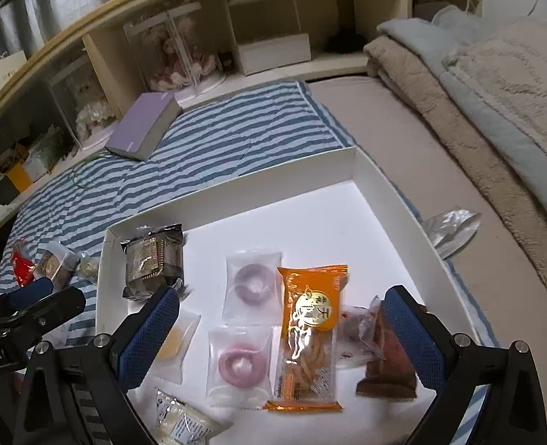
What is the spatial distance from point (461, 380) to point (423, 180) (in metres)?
0.307

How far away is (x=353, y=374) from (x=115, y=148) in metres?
0.476

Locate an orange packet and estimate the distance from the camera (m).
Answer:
(308,330), 0.177 m

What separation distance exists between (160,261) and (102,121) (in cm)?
45.1

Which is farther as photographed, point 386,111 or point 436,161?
point 386,111

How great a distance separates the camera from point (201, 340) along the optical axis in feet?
0.680

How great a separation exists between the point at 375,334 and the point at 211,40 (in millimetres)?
625

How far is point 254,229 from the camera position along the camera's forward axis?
0.883ft

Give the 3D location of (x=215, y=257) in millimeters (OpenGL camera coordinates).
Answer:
(-62, -37, -257)

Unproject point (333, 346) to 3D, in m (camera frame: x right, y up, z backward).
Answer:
(0.046, -0.097, -0.172)

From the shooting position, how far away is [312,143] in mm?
335

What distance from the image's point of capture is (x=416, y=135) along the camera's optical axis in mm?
343

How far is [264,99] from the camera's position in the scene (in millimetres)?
402

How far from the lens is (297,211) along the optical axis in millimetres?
276

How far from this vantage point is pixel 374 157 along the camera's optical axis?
1.067ft

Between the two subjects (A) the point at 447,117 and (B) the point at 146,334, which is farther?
(A) the point at 447,117

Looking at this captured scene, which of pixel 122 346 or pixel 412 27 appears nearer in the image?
pixel 122 346

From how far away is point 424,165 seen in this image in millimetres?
306
